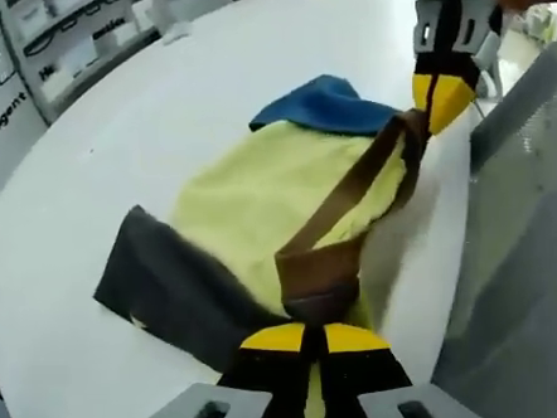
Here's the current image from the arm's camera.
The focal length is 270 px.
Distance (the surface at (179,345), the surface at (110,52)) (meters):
2.426
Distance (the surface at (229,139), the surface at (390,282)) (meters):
0.251
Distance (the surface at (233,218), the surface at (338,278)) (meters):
0.124
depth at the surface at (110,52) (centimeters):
162.2
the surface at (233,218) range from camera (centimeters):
22.2
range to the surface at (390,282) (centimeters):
18.3
